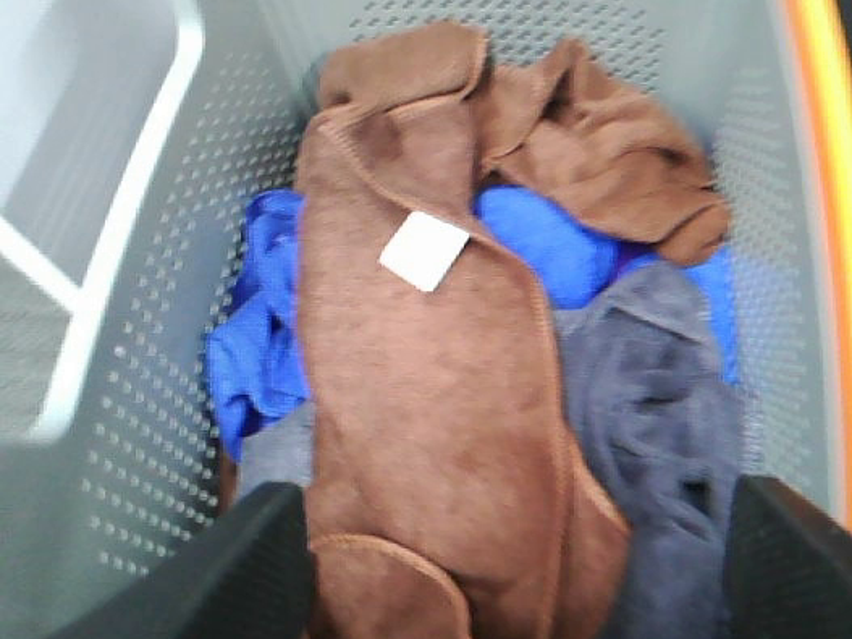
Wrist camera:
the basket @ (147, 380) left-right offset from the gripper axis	14.5 cm to the left
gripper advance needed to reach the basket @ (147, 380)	19.6 cm
